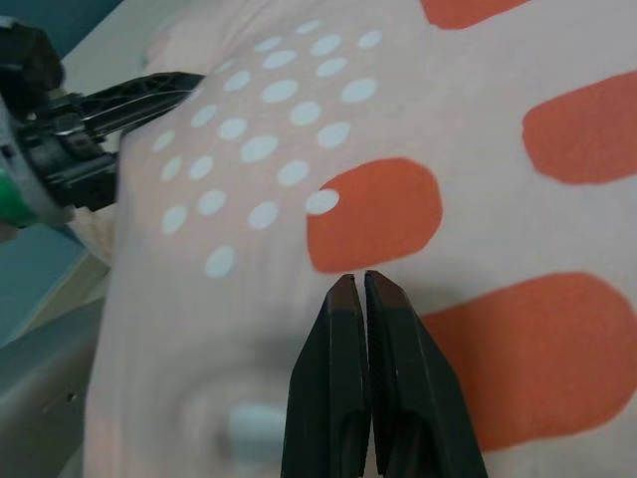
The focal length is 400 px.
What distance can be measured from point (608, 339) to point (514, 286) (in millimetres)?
22

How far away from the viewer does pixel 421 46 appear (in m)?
0.14

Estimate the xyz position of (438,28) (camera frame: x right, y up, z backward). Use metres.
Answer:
(0.043, 0.075, -0.146)

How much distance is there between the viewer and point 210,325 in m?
0.13

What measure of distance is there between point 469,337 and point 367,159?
64 millimetres

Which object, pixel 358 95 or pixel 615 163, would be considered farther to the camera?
pixel 358 95

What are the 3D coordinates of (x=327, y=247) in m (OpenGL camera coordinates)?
(0.003, -0.004, -0.122)

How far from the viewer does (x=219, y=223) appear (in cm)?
14.2

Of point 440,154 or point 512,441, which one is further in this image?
point 440,154

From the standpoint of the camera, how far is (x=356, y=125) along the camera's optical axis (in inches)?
5.51

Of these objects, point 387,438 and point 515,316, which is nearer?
point 387,438

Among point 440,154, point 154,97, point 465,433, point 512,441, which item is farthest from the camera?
point 154,97

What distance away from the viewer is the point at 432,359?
2.91 inches

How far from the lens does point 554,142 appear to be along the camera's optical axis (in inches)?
4.38

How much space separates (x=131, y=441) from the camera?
129 mm

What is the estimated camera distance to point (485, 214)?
111mm

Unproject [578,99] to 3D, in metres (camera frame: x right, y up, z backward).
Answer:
(0.074, 0.039, -0.114)

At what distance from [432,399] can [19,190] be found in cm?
20.5

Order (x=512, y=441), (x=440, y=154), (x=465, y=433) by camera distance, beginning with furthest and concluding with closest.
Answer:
(x=440, y=154) → (x=512, y=441) → (x=465, y=433)

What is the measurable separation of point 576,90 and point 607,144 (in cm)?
2.1

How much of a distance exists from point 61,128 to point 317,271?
0.15 meters

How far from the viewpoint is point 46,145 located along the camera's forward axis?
188 mm

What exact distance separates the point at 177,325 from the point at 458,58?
0.13m
